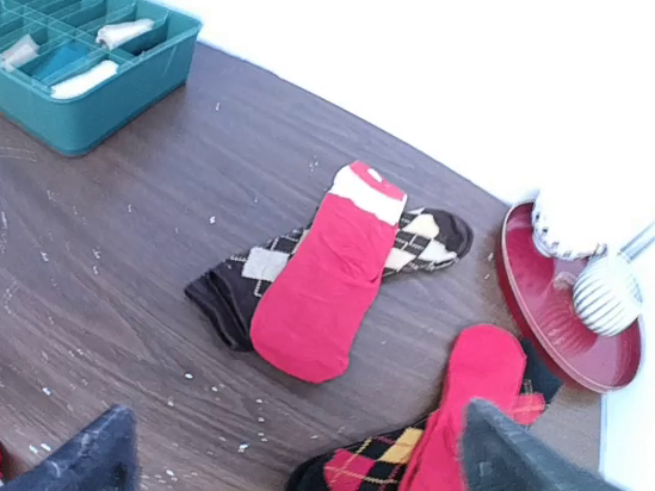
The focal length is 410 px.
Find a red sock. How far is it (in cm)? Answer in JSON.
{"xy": [309, 312], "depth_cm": 32.6}
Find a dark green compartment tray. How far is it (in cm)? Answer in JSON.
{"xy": [61, 8], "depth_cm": 47.2}
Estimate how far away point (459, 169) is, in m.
0.580
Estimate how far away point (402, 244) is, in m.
0.414
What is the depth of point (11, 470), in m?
0.190
